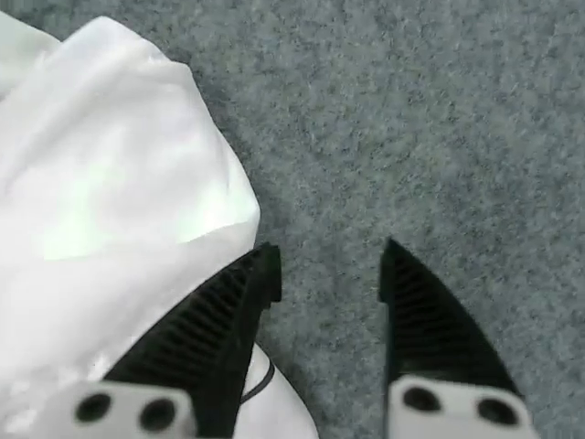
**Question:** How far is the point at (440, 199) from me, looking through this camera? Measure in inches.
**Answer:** Approximately 7.6 in

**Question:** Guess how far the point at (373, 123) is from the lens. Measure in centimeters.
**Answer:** Approximately 18.2 cm

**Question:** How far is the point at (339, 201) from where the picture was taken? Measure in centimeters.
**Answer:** Approximately 18.5 cm

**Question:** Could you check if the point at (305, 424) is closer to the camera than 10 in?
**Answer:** Yes

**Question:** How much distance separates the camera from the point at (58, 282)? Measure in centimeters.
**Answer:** Approximately 16.4 cm

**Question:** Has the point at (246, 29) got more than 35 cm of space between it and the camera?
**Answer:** No

